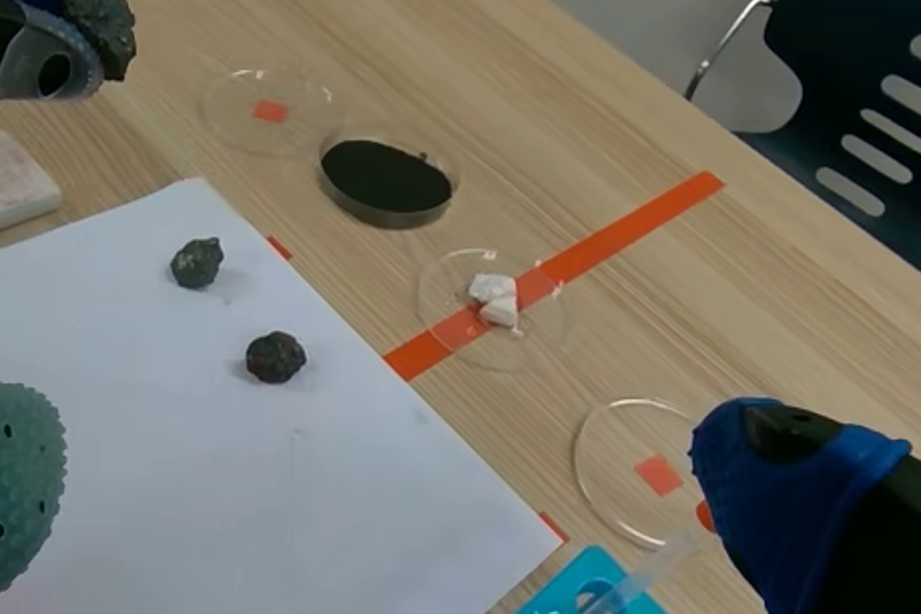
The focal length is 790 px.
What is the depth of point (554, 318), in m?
0.462
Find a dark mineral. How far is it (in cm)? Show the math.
Position in the image: (273, 356)
Edge pixels: (255, 375), (292, 338)
Size in pixels = √((292 - 255)² + (375 - 338)²) = 52 px
Actual size ≈ 2.5 cm
Distance = focal length · actual size / size in pixels = 790 · 2.5 / 52 = 38.0 cm
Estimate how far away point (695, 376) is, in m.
0.462
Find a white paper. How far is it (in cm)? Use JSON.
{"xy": [265, 552], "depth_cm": 34.0}
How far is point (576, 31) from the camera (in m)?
0.661
